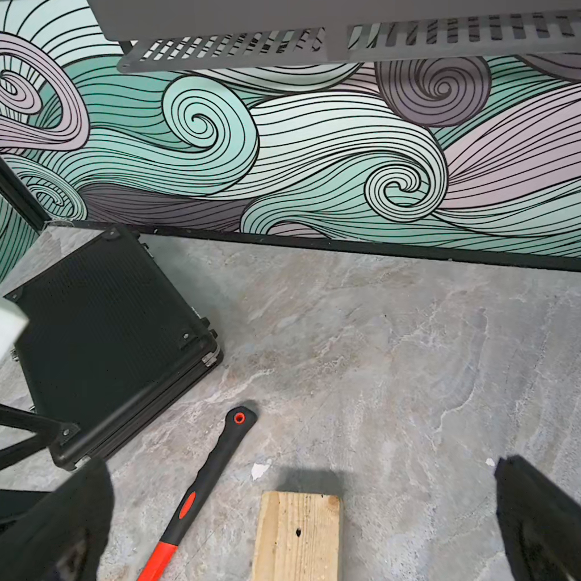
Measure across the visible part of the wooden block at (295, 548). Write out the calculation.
True size ≈ 7.7 cm
Edges: (254, 548), (339, 550)
Apparent size = sqrt((339 - 254)^2 + (550 - 548)^2) = 85 px
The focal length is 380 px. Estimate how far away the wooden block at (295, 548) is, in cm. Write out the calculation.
Distance = focal length * true size / apparent size = 380 * 7.7 / 85 = 34.4 cm
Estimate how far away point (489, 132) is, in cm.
46.5
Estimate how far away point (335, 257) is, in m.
0.607
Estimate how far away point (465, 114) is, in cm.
45.7
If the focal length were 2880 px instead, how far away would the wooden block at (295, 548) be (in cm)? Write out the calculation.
Distance = focal length * true size / apparent size = 2880 * 7.7 / 85 = 260.9 cm
